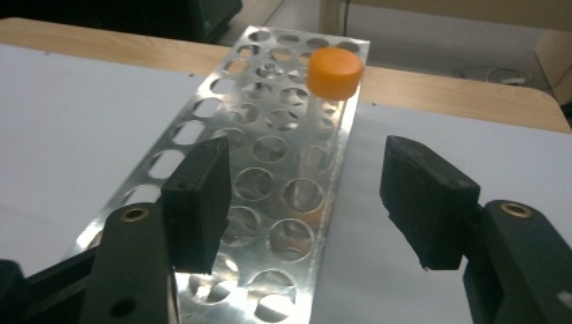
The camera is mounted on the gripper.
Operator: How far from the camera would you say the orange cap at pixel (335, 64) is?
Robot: Estimated at 4.2 in.
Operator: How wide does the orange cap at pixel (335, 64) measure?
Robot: Approximately 0.8 in.
